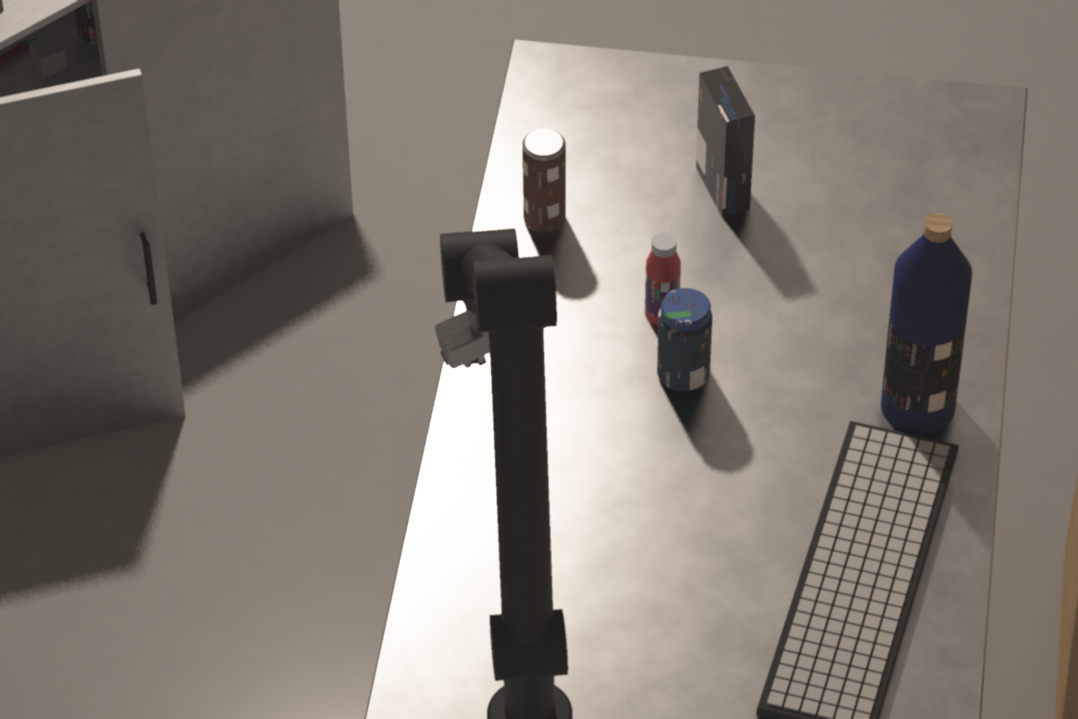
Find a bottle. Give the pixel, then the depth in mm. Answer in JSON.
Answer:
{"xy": [661, 273], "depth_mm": 4105}

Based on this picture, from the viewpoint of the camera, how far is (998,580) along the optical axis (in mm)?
5100

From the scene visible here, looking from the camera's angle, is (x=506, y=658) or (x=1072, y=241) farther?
(x=1072, y=241)

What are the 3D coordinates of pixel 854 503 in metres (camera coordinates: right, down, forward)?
(0.361, 0.164, 3.965)

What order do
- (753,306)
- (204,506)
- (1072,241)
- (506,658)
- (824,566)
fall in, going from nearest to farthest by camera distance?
1. (506,658)
2. (824,566)
3. (753,306)
4. (204,506)
5. (1072,241)

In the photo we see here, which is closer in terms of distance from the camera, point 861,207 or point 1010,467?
point 861,207

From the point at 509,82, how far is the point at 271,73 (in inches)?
34.61

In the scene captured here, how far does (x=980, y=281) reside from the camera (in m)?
4.217

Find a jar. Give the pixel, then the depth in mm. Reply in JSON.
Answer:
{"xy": [684, 339], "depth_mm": 4026}

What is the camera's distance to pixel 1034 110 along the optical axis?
575.7cm

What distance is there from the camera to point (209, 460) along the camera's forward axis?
5265 millimetres

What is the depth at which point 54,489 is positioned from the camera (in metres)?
5.229

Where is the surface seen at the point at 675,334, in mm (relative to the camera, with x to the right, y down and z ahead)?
(158, -29, 4025)

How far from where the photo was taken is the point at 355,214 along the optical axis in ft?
18.402

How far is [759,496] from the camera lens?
399.5cm

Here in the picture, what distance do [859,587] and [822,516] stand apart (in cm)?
11.1

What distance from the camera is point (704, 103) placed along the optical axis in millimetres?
4239

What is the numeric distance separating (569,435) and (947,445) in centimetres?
43.9

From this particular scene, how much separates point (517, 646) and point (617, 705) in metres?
0.218
